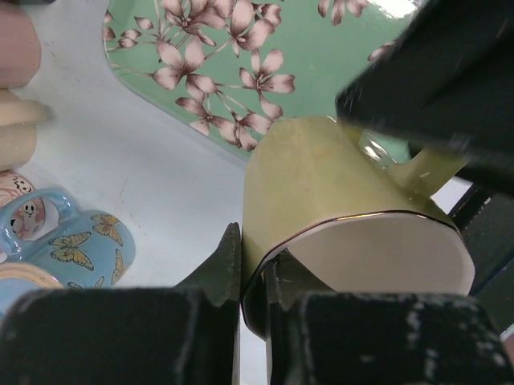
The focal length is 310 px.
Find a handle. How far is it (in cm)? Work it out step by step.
Position in the image: (22, 111)
Edges: (21, 100), (23, 122)
Apparent span = sqrt((23 - 21)**2 + (122 - 100)**2) = 22 px
Actual span ~ 1.9 cm
Distance = focal length * actual span / apparent span = 310 * 1.9 / 22 = 26.8 cm
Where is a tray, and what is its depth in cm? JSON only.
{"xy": [230, 67], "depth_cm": 28.3}
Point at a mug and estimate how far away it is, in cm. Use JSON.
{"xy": [90, 250], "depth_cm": 29.6}
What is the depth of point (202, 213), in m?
0.340
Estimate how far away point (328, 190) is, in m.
0.102
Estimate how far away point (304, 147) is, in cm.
12.8
